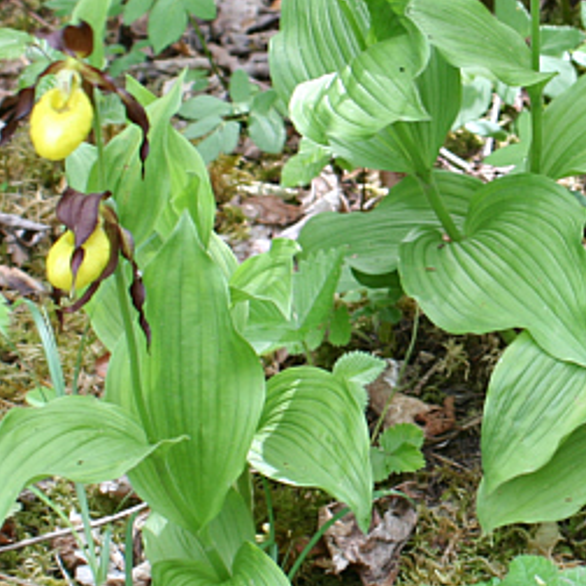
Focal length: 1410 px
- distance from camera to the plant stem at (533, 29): 72.4cm
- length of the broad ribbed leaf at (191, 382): 13.7cm
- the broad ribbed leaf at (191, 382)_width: 6.8cm
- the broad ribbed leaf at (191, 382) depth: 61.6cm
